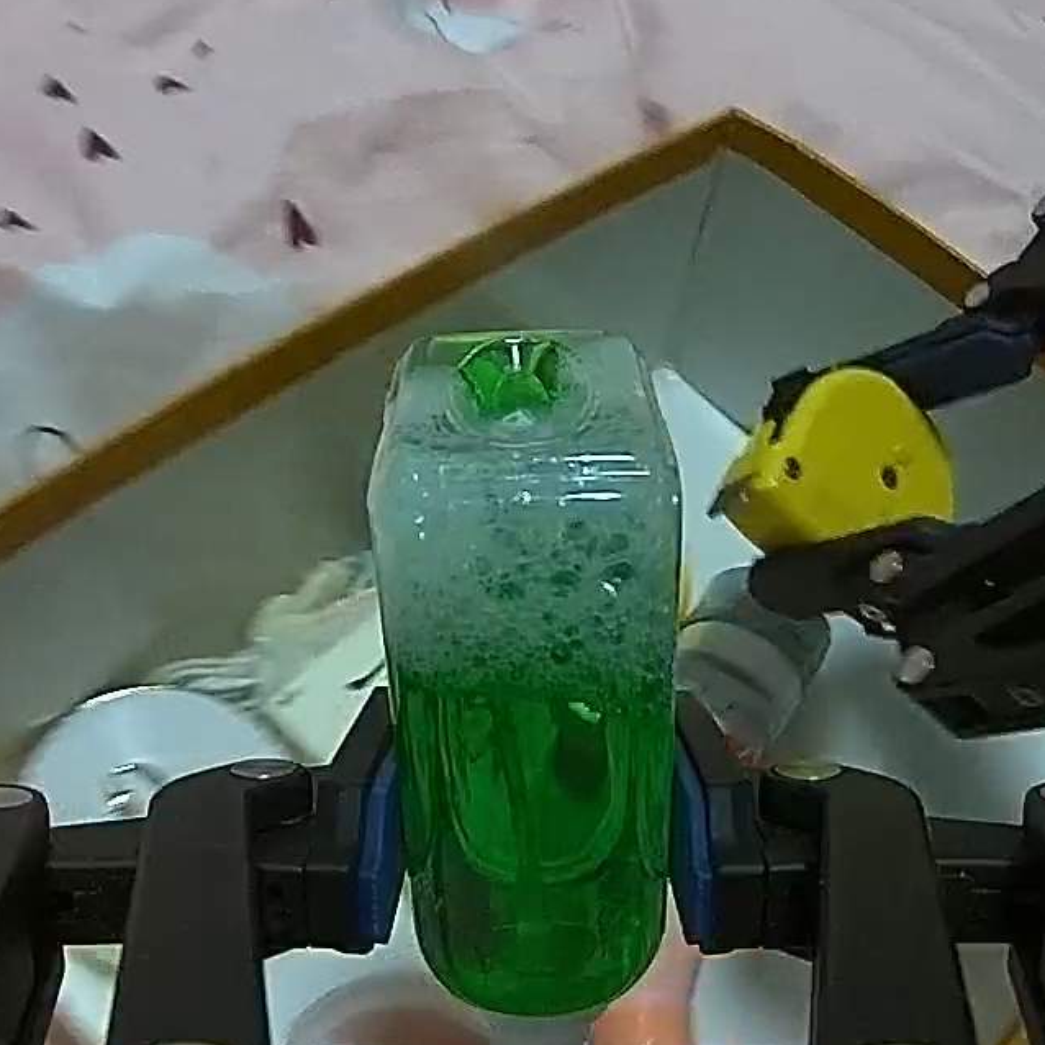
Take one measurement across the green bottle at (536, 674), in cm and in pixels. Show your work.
Real size ≈ 2.7 cm
Edges: (387, 674), (672, 674)
Apparent size = 672 − 387 = 285 px
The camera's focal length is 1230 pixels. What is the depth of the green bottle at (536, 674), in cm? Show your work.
Distance = focal length × real size / apparent size = 1230 × 2.7 / 285 = 11.7 cm
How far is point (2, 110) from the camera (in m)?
0.36
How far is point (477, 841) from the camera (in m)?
0.12
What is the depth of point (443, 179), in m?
0.38
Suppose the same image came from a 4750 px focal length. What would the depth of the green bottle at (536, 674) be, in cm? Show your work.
Distance = focal length × real size / apparent size = 4750 × 2.7 / 285 = 45.0 cm
